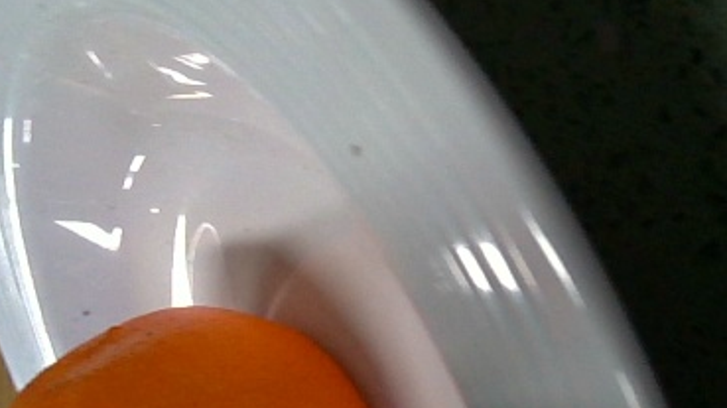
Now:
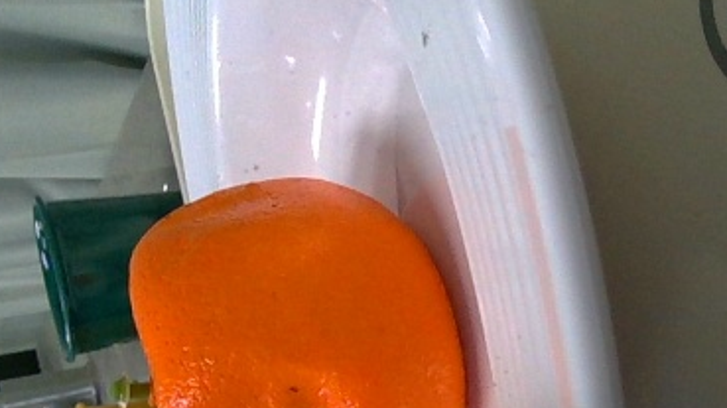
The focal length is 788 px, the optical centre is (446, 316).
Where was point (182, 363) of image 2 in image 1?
moved
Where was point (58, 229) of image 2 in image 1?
out of view
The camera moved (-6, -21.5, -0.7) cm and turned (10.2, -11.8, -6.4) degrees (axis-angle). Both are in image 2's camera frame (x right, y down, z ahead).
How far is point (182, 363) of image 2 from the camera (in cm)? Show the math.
In image 1: it moved, so can't triangulate
Depth by eye ≈ 13.1 cm
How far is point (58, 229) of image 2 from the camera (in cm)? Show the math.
In image 1: out of view, so can't triangulate
Depth by eye ≈ 33.2 cm
